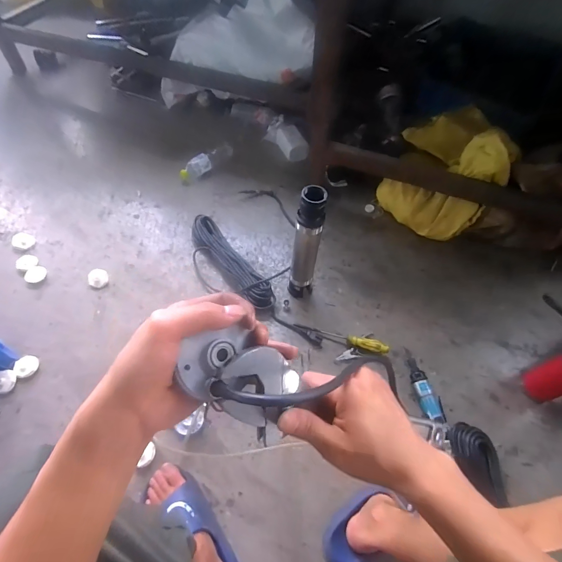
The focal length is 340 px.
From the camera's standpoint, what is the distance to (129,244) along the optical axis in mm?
1144

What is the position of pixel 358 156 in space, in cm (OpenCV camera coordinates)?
(26.7, -43.1, 116.7)

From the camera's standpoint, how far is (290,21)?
1.27 metres

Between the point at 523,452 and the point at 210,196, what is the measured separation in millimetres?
1223

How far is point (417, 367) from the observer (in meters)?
0.89

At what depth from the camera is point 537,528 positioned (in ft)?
1.11

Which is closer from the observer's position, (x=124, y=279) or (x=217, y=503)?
(x=217, y=503)

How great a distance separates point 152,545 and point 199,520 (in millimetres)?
348

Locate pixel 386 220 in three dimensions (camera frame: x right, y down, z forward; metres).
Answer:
(0.393, -0.225, 1.262)

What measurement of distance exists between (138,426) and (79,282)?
94.4cm

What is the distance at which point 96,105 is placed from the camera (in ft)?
6.42

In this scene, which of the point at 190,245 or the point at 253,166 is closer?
the point at 190,245

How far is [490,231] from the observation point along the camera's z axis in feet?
3.76

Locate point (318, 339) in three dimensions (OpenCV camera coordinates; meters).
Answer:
(0.104, 0.162, 0.930)

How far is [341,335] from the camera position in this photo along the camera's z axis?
95.9 centimetres

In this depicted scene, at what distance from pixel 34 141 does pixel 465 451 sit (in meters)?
1.94

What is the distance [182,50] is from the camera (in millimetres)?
1470

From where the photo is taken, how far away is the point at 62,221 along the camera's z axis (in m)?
1.20

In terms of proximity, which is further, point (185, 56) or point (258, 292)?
point (185, 56)

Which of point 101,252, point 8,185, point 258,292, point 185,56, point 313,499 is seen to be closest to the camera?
point 313,499

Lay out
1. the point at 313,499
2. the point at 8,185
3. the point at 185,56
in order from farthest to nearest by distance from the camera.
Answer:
1. the point at 185,56
2. the point at 8,185
3. the point at 313,499

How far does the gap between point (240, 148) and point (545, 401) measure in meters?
1.36

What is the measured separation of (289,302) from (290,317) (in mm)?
47
